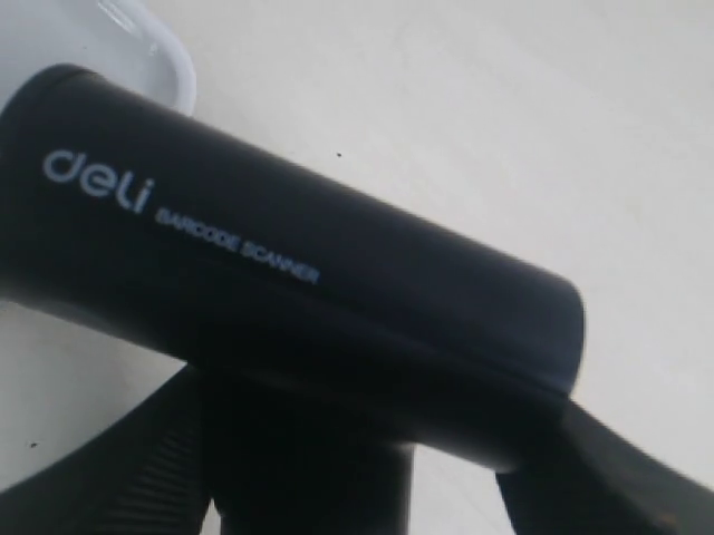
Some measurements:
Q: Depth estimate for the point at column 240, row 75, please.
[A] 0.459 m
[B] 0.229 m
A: B
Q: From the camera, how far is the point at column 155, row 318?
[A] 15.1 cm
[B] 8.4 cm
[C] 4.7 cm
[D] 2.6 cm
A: B
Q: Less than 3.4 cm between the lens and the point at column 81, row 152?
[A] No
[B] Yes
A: A
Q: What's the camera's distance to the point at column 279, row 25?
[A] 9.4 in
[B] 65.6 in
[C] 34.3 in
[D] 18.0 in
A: A
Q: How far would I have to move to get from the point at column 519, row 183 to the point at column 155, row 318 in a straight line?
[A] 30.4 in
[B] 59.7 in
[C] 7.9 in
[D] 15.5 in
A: C
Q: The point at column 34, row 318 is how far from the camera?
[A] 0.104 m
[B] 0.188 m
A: B
